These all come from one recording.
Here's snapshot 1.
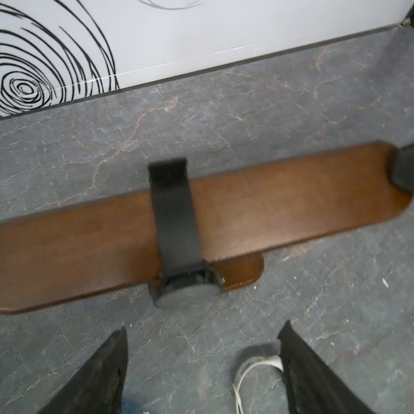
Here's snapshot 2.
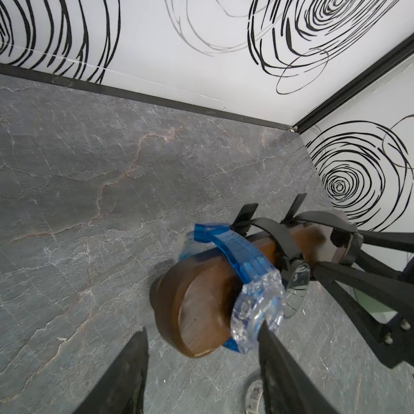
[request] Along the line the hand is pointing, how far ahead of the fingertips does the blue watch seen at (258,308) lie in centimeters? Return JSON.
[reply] {"value_cm": 2.2}
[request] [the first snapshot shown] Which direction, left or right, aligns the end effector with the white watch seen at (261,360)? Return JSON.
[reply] {"value": "right"}
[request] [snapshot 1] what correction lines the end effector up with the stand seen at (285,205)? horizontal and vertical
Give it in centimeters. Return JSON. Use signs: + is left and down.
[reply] {"left_cm": -4.6, "down_cm": -3.2}
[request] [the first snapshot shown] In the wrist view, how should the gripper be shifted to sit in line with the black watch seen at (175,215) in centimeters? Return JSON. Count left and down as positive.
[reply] {"left_cm": 1.4, "down_cm": -3.2}
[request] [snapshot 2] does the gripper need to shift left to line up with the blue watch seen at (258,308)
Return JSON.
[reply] {"value": false}
